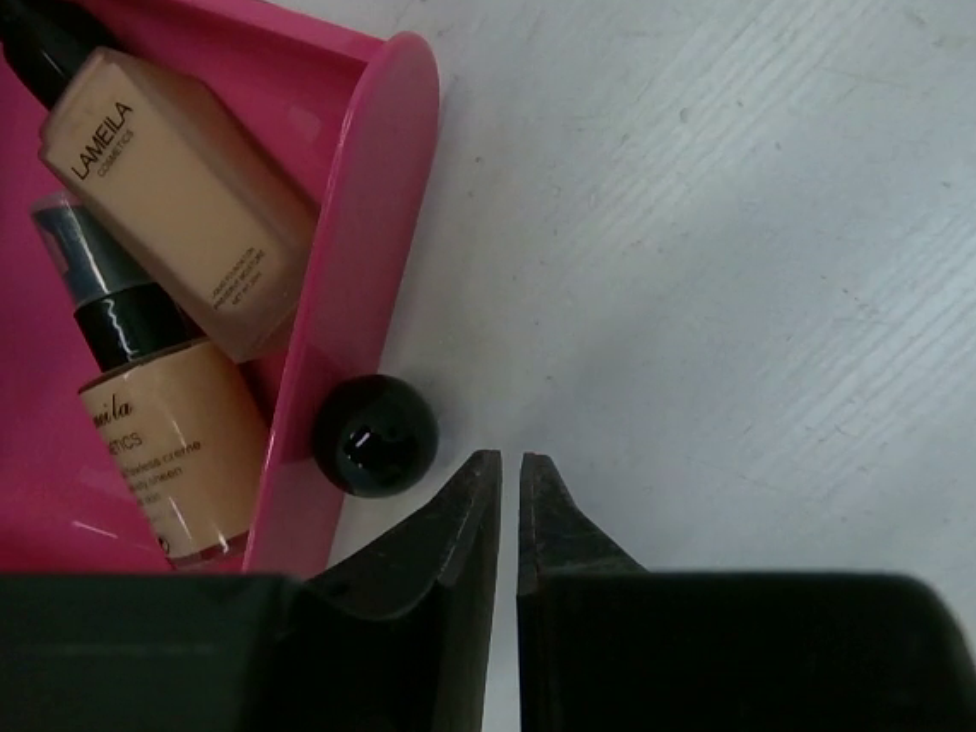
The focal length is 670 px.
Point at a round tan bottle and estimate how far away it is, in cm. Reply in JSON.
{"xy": [173, 411], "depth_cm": 15.8}
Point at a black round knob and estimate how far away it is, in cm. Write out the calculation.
Position in the image: (373, 433)
Edge pixels: (331, 394), (417, 480)
Apparent size = √((417 - 331)² + (480 - 394)²) = 122 px
Actual size ≈ 2.9 cm
Depth = focal length × actual size / apparent size = 670 × 2.9 / 122 = 15.9 cm
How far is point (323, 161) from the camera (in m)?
0.167
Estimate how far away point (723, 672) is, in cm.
3.1
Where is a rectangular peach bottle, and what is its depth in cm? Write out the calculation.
Position in the image: (139, 137)
Edge pixels: (128, 251), (248, 137)
Apparent size = √((248 - 128)² + (251 - 137)²) = 166 px
Actual size ≈ 3.9 cm
Depth = focal length × actual size / apparent size = 670 × 3.9 / 166 = 15.7 cm
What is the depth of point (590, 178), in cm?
16.3
